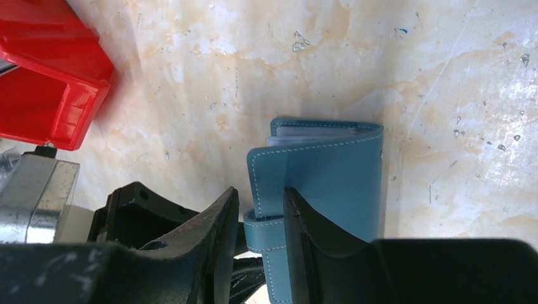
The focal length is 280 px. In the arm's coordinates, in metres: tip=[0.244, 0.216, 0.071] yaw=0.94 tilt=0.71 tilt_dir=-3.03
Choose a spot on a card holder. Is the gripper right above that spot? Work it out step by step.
Card holder: at (320, 159)
Going straight down, the gripper lands at: (264, 189)
Offset right in the picture ≈ 0.024 m
Offset up in the picture ≈ 0.016 m
Picture right, in the arm's axes = (cos(yaw), sin(yaw)) = (cos(0.94), sin(0.94)) = (0.590, 0.808)
Picture up, in the arm's axes = (-sin(yaw), cos(yaw)) = (-0.808, 0.590)
Move = offset right × picture right + offset up × picture up = 0.024 × (0.590, 0.808) + 0.016 × (-0.808, 0.590) = (0.001, 0.029) m
New position = tip + move = (0.244, 0.216) + (0.001, 0.029) = (0.245, 0.245) m
Distance to move = √(0.001² + 0.029²) = 0.029 m
Lined up (within 0.02 m)? 0.029 ≥ 0.02, so no
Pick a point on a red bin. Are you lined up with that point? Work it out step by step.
Red bin: at (54, 88)
Going straight down, the gripper lands at: (264, 189)
Offset right in the picture ≈ -0.293 m
Offset up in the picture ≈ 0.030 m
Picture right, in the arm's axes = (cos(yaw), sin(yaw)) = (cos(0.94), sin(0.94)) = (0.590, 0.808)
Picture up, in the arm's axes = (-sin(yaw), cos(yaw)) = (-0.808, 0.590)
Move = offset right × picture right + offset up × picture up = -0.293 × (0.590, 0.808) + 0.030 × (-0.808, 0.590) = (-0.197, -0.219) m
New position = tip + move = (0.244, 0.216) + (-0.197, -0.219) = (0.047, -0.003) m
Distance to move = √((-0.197)² + (-0.219)²) = 0.295 m
Lined up (within 0.02 m)? 0.295 ≥ 0.02, so no
